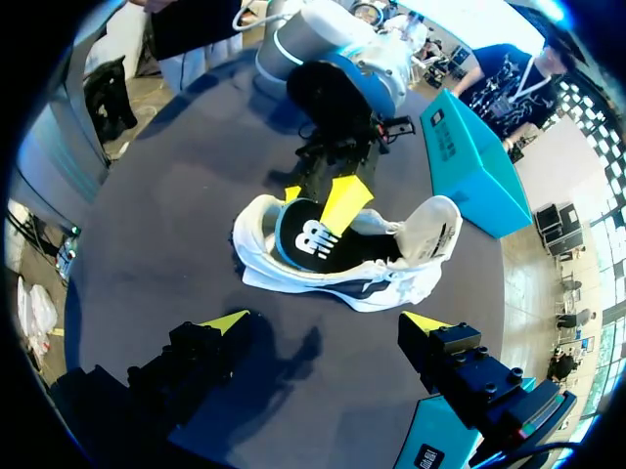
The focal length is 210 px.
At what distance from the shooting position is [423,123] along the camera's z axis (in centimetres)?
51.2

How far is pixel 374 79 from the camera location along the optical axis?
0.559 ft

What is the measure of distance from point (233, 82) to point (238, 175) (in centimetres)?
30.3

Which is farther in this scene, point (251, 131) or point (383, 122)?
point (251, 131)

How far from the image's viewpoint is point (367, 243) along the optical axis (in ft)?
0.679

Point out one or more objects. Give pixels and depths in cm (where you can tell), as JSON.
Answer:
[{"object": "insole", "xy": [309, 235]}, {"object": "shoe", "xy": [259, 260], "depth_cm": 17.7}]

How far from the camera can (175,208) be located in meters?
0.233

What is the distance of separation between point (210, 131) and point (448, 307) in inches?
21.45

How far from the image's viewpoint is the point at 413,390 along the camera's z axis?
0.253 metres

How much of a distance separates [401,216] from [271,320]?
275mm

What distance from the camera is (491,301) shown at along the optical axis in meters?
0.380

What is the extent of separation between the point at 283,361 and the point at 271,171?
10.67 inches

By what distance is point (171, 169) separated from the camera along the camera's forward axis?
0.807ft

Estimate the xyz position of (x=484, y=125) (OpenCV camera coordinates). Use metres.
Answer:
(0.543, -0.395, 0.468)

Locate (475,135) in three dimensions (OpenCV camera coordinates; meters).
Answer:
(0.530, -0.373, 0.519)

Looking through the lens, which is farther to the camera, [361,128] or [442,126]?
[442,126]

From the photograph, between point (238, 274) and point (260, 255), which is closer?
point (260, 255)

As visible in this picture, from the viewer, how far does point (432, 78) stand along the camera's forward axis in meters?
2.898
